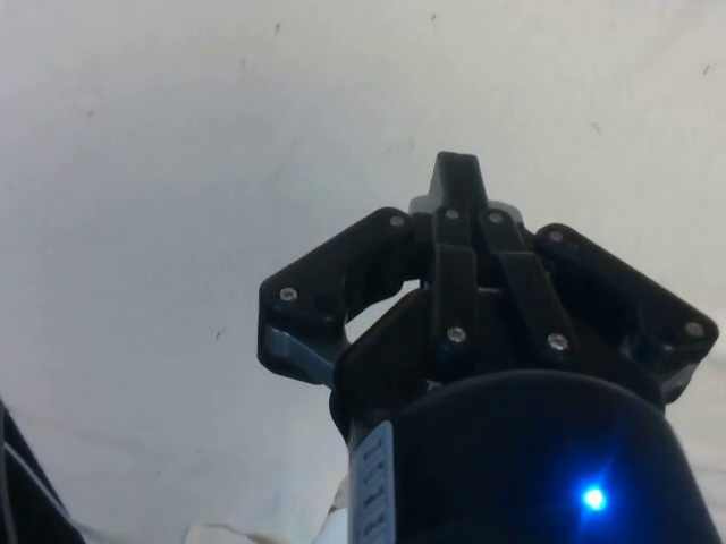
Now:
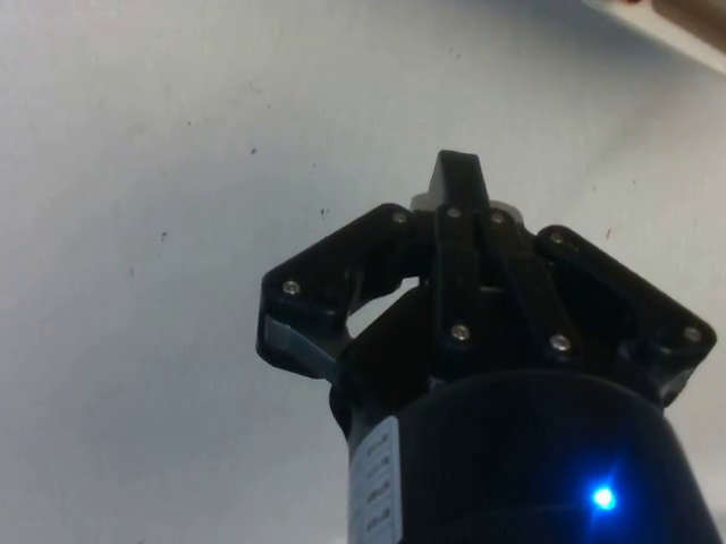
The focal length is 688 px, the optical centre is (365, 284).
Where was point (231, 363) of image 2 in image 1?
[324, 168]
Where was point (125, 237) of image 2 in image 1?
[240, 27]
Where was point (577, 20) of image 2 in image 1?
out of view
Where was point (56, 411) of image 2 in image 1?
[159, 199]
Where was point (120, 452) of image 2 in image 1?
[214, 244]
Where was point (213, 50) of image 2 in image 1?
out of view
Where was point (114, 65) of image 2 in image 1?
out of view
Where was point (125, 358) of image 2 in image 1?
[227, 153]
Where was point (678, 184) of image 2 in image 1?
out of view
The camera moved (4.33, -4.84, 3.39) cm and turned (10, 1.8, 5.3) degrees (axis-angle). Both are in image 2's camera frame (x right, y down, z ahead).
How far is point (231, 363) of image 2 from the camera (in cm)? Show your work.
Same point in image 1: (324, 168)
Lens distortion: small
Corrected for the turn = (324, 168) rotated by (-10, -1.8, -5.3) degrees = (298, 294)
Parallax in y = 294 - 363 = -69 px
Pixels from centre = 294 - 284 = 10 px
Depth = (focal length * move down - pixels from centre * move ahead) / parallax = (688 * (-4.84) - 10 * 3.39) / (-69) = (-3329.92 - 33.9) / (-69) = -3363.82 / (-69) = 48.8 cm
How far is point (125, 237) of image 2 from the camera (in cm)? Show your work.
Same point in image 1: (240, 27)
Lens distortion: small
Corrected for the turn = (240, 27) rotated by (-10, -1.8, -5.3) degrees = (207, 168)
Parallax in x = 207 - 125 = 82 px
Pixels from centre = 207 - 365 = -158 px
Depth = (focal length * move right - pixels from centre * move ahead) / parallax = (688 * 4.33 - (-158) * 3.39) / 82 = (2979.04 - (-535.62)) / 82 = 3514.66 / 82 = 42.9 cm
